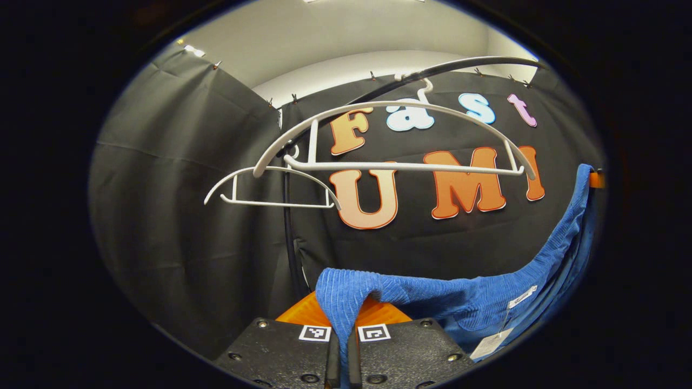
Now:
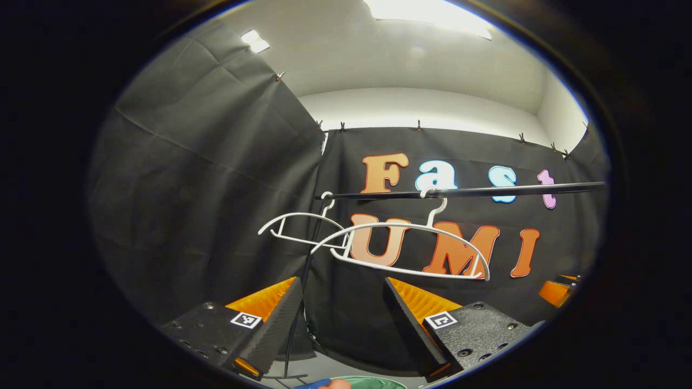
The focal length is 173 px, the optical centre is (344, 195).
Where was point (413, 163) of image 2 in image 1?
[378, 107]
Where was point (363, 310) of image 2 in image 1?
hidden
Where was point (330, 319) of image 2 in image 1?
hidden
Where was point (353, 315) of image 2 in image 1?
hidden
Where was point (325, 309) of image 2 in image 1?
hidden
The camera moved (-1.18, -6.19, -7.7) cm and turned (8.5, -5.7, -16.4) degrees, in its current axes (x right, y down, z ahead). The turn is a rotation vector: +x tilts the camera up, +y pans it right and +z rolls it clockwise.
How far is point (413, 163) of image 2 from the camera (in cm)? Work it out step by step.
Match in image 1: (378, 107)
Lens distortion: too large to triangulate
Depth by eye: about 64.0 cm
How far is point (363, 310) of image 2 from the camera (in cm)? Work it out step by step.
Match in image 1: hidden, so can't triangulate
Depth by eye: about 49.5 cm
